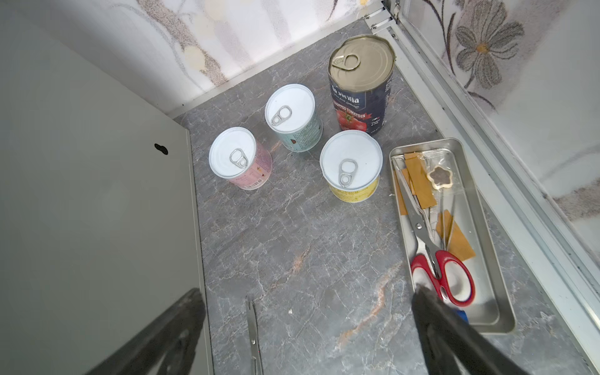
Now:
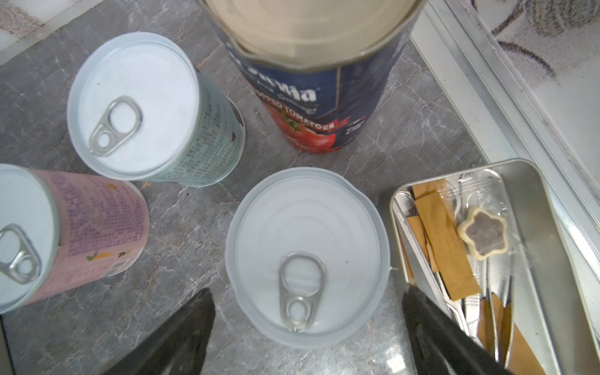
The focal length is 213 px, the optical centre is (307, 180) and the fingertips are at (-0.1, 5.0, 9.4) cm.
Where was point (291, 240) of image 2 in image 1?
[345, 155]
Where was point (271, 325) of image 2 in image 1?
[334, 184]
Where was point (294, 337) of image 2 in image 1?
[343, 189]
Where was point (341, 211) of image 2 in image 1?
[365, 145]
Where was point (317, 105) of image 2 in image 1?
[359, 104]
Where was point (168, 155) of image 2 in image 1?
[300, 126]
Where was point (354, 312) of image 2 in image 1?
[368, 181]
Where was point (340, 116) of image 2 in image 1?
[367, 112]
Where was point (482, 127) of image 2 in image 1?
[449, 132]
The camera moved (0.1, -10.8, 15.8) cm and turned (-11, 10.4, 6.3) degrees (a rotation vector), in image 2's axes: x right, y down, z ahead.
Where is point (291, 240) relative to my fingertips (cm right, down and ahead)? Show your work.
Match in image 1: (345, 155)
Lens distortion: small
With the camera's turn undone = (345, 155) rotated by (11, -10.4, -6.3) degrees = (301, 111)
Parallax in y = 111 - 240 = -129 px
Pixels from centre = 111 - 180 = -69 px
Depth = (focal length * move down - pixels from centre * move ahead) / parallax = (213 * (-10.8) - (-69) * 15.8) / (-129) = (-2300.4 - (-1090.2)) / (-129) = -1210.2 / (-129) = 9.4 cm
Right of the camera = (x - centre x) * depth / focal length = (291 - 307) * 9.4 / 213 = -0.7 cm
Down from the camera = (y - centre y) * depth / focal length = (240 - 180) * 9.4 / 213 = 2.6 cm
From the fingertips = (right, down, depth) - fingertips = (-0.7, 2.6, 9.4) - (-0.1, 5.0, 9.4) = (-0.6, -2.4, 0.0) cm
Between the fingers? no
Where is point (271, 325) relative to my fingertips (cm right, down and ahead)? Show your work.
Match in image 1: (334, 184)
Lens distortion: small
With the camera's turn undone = (334, 184) rotated by (11, -10.4, -6.3) degrees = (293, 142)
Parallax in y = 142 - 325 = -183 px
Pixels from centre = 142 - 180 = -38 px
Depth = (focal length * move down - pixels from centre * move ahead) / parallax = (213 * (-10.8) - (-38) * 15.8) / (-183) = (-2300.4 - (-600.4)) / (-183) = -1700 / (-183) = 9.3 cm
Right of the camera ≈ -1.6 cm
Down from the camera ≈ 6.0 cm
From the fingertips = (right, down, depth) - fingertips = (-1.6, 6.0, 9.3) - (-0.1, 5.0, 9.4) = (-1.5, 1.0, -0.1) cm
Between the fingers? yes
